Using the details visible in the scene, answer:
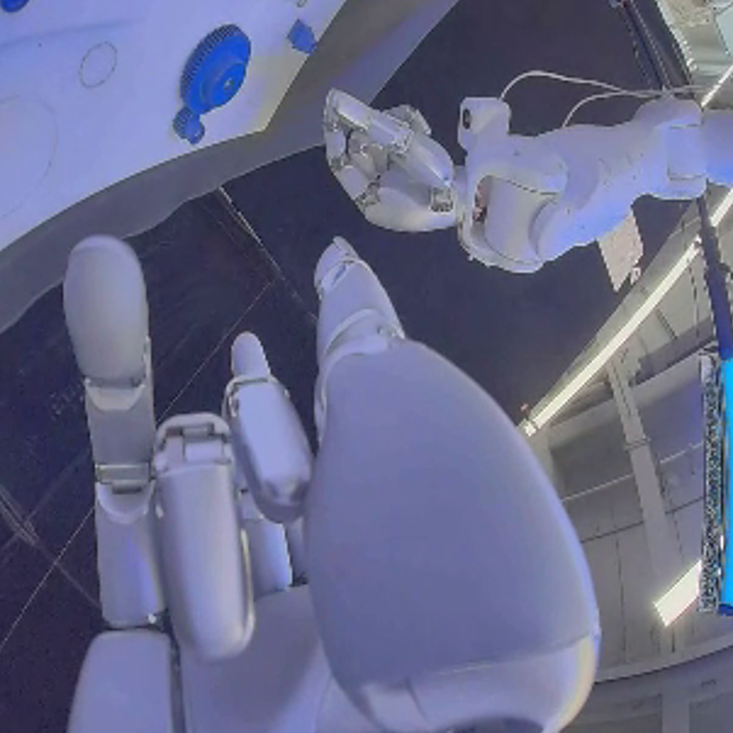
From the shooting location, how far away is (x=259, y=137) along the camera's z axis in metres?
0.37

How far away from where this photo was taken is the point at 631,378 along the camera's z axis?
260.6 cm

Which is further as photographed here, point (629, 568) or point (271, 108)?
point (629, 568)

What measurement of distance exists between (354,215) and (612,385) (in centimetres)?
256.8

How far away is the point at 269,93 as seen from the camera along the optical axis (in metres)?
0.30

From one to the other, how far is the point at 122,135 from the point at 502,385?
3.919 feet

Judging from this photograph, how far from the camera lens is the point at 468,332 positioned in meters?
1.08

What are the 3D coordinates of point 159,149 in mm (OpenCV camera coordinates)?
(-168, -146, 216)

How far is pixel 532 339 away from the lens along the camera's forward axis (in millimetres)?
1101

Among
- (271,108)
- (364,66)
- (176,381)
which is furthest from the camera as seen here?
(176,381)

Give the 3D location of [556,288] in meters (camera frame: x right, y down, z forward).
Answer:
(0.680, -0.228, 1.057)

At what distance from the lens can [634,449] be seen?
6.441ft

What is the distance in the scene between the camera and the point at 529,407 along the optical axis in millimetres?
1165

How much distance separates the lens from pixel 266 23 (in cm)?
20.6

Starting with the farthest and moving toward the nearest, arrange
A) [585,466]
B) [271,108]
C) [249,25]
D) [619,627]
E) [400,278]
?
[585,466] → [619,627] → [400,278] → [271,108] → [249,25]

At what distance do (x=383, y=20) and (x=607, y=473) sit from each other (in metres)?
3.06

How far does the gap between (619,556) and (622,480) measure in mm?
517

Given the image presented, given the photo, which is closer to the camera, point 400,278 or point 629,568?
point 400,278

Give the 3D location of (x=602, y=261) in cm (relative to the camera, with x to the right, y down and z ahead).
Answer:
(88.9, -32.2, 103.6)

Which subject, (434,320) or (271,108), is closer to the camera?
(271,108)

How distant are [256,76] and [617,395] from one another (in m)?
2.99

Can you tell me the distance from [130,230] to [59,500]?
1.813ft

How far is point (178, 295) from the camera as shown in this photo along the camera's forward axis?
747mm
